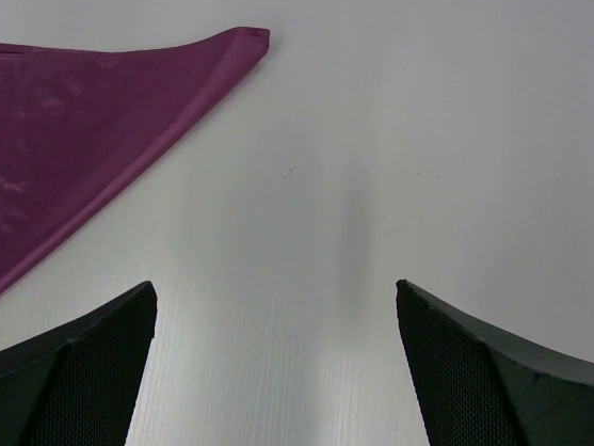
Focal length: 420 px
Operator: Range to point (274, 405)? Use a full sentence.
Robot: Seen from the camera, point (274, 405) lies at a depth of 12.6 in.
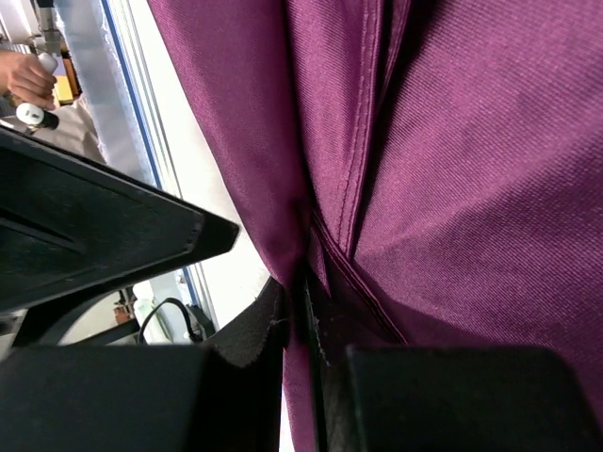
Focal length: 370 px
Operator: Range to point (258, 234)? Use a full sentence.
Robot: Seen from the camera, point (258, 234) lies at a depth of 5.2 in.
